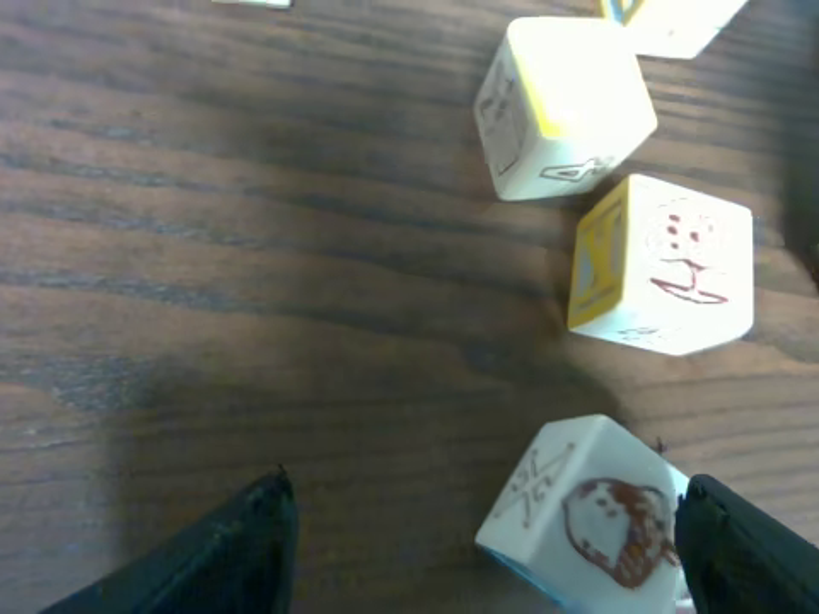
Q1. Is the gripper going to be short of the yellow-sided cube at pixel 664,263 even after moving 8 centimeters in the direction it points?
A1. No

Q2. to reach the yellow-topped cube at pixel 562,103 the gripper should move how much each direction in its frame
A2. Right by 1.7 centimeters / up by 5.9 centimeters / forward by 5.9 centimeters

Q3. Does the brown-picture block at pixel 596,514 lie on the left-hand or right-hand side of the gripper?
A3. Right

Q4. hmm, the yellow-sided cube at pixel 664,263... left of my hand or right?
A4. Right

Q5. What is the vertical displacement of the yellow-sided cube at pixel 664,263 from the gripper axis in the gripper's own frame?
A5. Up by 2.9 centimeters

